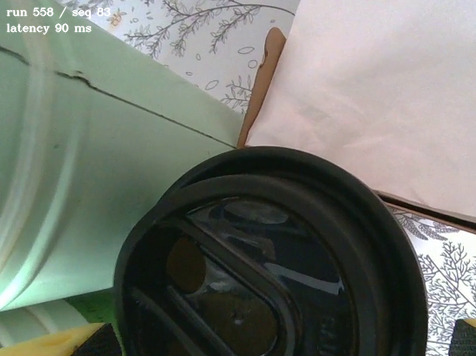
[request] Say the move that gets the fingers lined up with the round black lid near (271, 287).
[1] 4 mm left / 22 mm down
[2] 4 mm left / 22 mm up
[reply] 2
